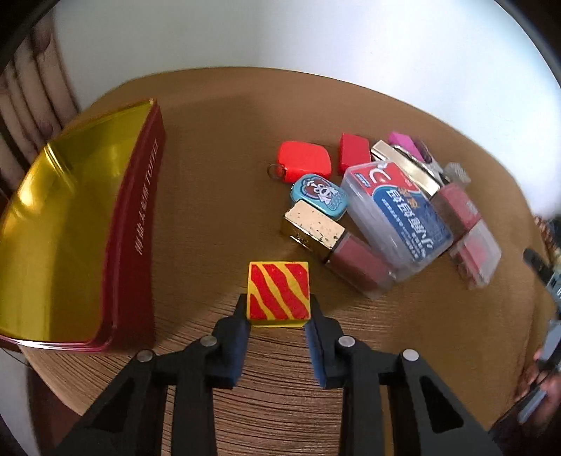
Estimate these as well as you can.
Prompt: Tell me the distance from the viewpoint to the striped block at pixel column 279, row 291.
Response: That's 10 centimetres.

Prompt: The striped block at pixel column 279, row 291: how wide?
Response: Close to 3 centimetres.

